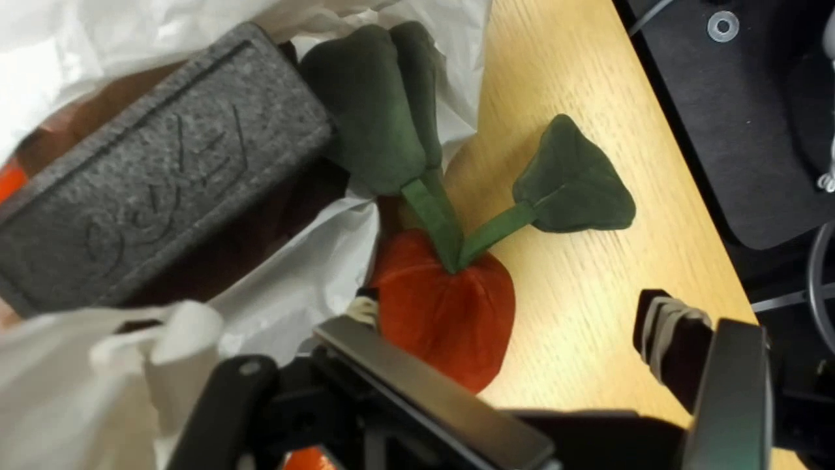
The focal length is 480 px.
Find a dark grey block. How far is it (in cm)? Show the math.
Pixel: (164, 170)
Edges: (105, 125), (195, 246)
Apparent size = sqrt((195 - 105)^2 + (246 - 125)^2) = 151 px
Physical size: about 5.1 cm
Depth = focal length * physical size / apparent size = 480 * 5.1 / 151 = 16.2 cm
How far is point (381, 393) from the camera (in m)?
0.09
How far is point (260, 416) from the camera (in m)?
0.09
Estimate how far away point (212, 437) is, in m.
0.08
